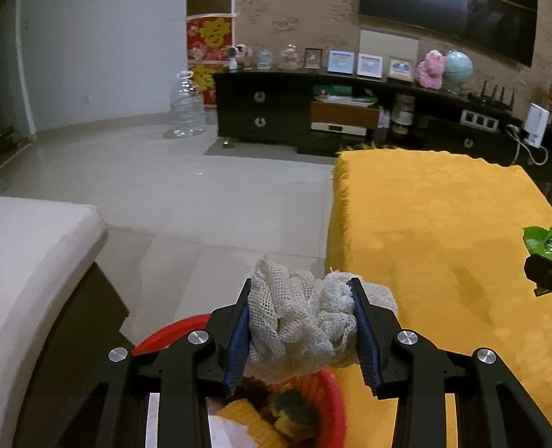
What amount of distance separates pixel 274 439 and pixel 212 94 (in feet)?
6.249

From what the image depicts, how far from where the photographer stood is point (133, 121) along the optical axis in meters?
1.963

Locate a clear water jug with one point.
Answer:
(186,106)

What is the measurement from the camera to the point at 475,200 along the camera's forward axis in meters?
0.424

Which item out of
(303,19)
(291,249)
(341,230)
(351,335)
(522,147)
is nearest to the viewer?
(351,335)

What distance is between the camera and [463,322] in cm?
23.9

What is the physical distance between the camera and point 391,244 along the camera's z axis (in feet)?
1.118

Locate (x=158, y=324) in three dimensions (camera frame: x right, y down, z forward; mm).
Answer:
(-329, 276, 670)

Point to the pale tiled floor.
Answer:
(193,192)

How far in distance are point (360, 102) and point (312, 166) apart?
425 mm

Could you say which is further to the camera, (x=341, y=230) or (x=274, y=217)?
(x=274, y=217)

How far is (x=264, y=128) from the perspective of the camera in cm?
136.7

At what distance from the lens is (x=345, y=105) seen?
4.111 feet

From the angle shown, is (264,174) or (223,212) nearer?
(223,212)

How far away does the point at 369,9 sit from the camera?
108.2 cm

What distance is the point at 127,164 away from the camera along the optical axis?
1.425 meters

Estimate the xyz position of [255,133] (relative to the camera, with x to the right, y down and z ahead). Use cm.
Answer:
(-11.3, -47.9, 139.2)

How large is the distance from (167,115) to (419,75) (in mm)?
1773

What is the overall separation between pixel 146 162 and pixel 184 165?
0.278m
